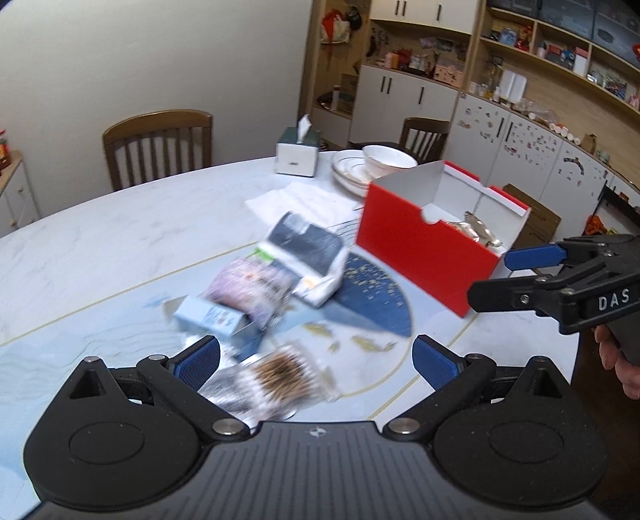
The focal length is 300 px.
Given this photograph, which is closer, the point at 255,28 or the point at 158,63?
the point at 158,63

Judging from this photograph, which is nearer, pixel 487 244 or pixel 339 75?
pixel 487 244

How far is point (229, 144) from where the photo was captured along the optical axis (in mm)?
1254

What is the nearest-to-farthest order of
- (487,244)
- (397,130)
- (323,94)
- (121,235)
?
1. (121,235)
2. (487,244)
3. (397,130)
4. (323,94)

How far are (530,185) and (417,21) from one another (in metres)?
1.508

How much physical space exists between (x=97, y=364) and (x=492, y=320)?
451 mm

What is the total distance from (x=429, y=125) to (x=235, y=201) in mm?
1360

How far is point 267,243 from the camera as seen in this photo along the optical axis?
0.388m

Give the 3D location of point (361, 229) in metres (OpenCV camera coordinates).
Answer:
(0.068, -0.056, 0.450)

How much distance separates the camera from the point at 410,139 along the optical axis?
1.820 m

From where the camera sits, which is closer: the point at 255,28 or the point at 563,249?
the point at 563,249

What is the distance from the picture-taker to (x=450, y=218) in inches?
23.28

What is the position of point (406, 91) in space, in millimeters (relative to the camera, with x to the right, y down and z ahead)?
(722, -1404, 2035)

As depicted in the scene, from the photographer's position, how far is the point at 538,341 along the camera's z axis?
35.5 centimetres

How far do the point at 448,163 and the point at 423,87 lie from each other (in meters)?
1.864

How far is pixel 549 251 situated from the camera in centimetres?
18.1

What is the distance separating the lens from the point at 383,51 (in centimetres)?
219.6

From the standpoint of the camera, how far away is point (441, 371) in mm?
103

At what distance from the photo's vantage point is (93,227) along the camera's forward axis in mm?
419

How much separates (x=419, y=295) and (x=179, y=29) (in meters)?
1.212

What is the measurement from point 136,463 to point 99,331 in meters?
0.327

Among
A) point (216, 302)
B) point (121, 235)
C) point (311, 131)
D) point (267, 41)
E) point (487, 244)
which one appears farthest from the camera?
point (267, 41)

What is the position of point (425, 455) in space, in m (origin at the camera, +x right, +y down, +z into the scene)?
(0.022, 0.039, 0.049)
